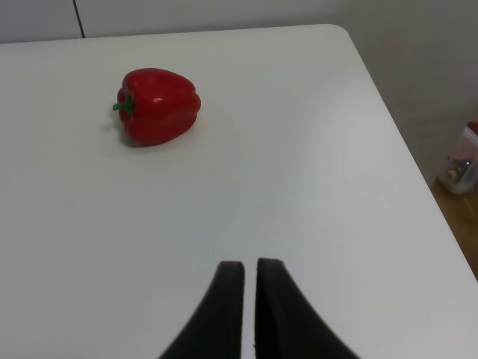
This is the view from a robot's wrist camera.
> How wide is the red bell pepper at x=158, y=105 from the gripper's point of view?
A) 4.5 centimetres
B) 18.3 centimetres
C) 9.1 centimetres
C
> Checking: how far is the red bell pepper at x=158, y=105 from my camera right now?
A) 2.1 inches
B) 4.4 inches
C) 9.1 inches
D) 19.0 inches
D
